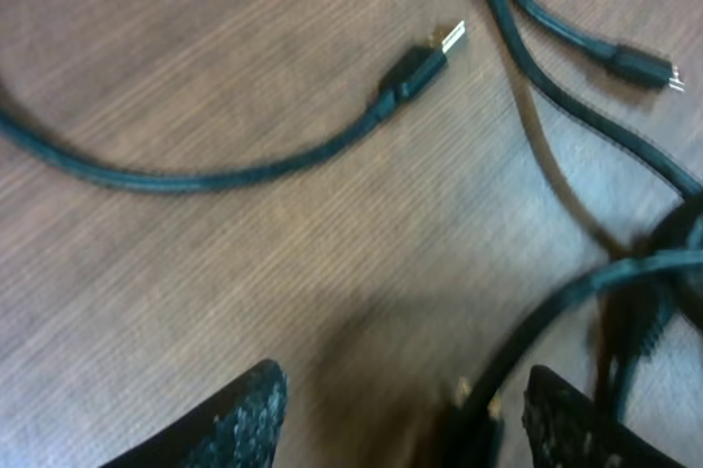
In this image, the depth of the small plug near (422, 64) is roughly 5 in.
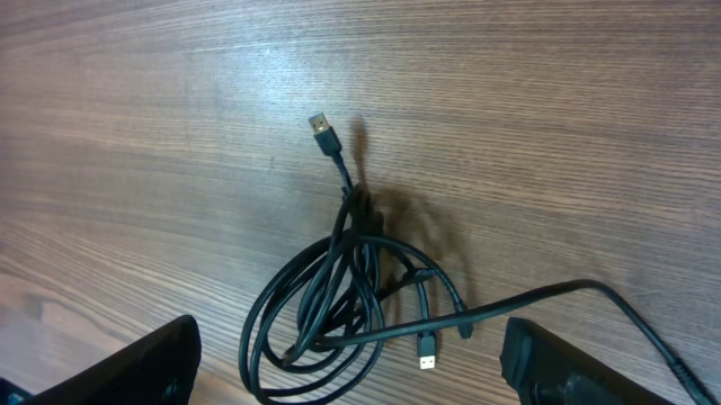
In this image, the depth of the small plug near (429, 347) is roughly 11 in.
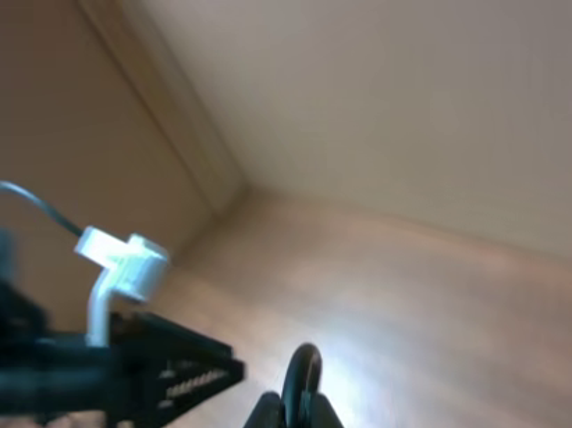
In this image, the depth of the white plug is roughly 12 in.
